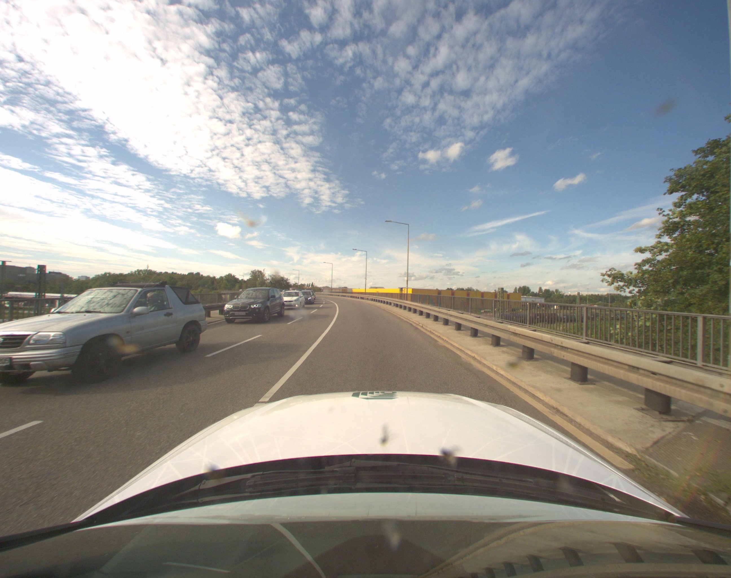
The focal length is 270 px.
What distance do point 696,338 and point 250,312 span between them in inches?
527

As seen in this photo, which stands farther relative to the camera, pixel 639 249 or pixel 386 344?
pixel 639 249

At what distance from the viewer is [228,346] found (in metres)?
7.39

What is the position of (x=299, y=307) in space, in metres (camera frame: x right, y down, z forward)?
(-5.59, 1.57, 21.37)

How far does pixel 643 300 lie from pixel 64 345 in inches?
640

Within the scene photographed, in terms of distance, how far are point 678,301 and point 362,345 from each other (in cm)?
1009

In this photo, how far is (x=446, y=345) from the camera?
285 inches

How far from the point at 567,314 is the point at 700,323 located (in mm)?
3272

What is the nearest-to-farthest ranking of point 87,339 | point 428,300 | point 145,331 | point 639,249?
point 87,339, point 145,331, point 639,249, point 428,300

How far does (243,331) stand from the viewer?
33.7ft

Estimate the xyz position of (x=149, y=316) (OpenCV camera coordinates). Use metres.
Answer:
(-4.56, 0.59, 5.65)

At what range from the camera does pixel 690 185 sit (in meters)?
6.44

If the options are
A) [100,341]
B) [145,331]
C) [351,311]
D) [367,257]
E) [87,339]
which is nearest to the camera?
[87,339]

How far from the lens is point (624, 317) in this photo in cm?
627

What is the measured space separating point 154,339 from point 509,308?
11.5m

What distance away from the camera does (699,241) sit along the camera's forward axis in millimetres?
8176

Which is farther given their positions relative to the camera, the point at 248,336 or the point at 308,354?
the point at 248,336

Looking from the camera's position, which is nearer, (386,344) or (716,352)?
(716,352)

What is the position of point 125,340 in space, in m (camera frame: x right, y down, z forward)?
(-4.64, 0.99, 5.18)

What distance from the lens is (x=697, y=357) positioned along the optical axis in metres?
4.90

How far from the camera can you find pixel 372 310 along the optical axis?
2012cm

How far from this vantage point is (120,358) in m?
5.01

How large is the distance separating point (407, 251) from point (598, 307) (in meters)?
23.2
